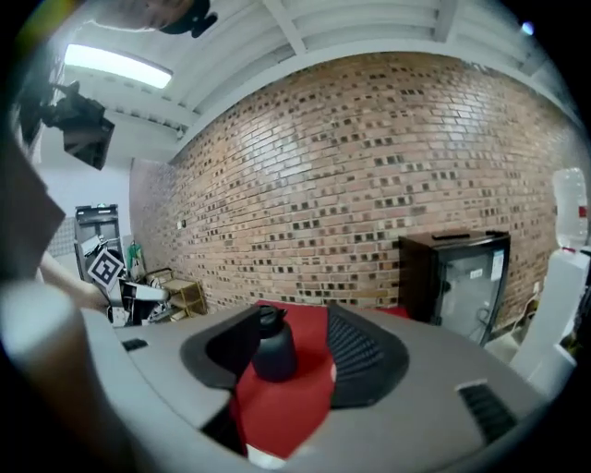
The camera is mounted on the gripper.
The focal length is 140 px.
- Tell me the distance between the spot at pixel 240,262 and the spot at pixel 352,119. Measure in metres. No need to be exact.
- approximately 1.38 metres
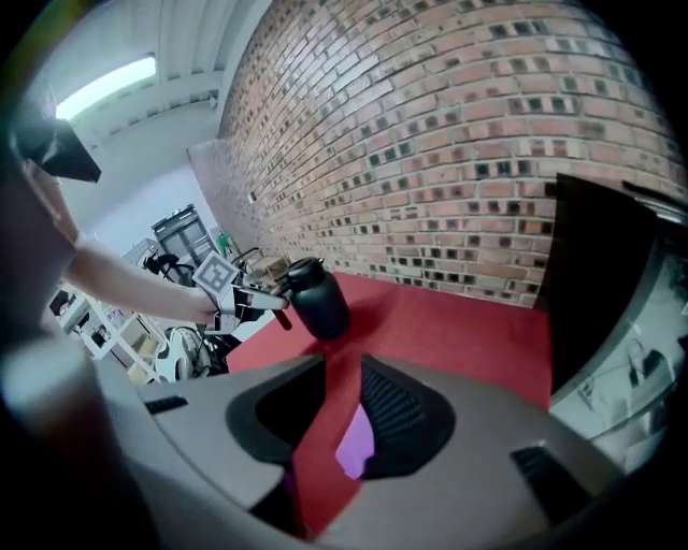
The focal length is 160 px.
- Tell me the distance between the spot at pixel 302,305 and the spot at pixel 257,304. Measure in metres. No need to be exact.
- approximately 0.11 metres
